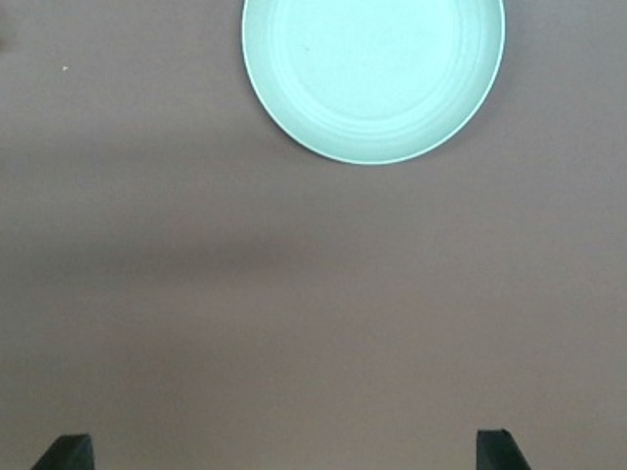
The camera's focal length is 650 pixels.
In this photo, of pixel 440,161 and pixel 293,445, the more distant one is pixel 293,445.
The depth of pixel 584,89 is 56.7 centimetres.
Pixel 361,325 lies at roughly 64.7 centimetres from the camera.
The estimated distance from pixel 584,89 to pixel 581,183 is 8.6 centimetres.
Pixel 293,445 lies at a distance from pixel 393,321 of about 17.6 centimetres.
The z-distance from the camera to pixel 581,183 is 59.2 centimetres.
The distance from the camera to pixel 393,321 is 64.5 centimetres.
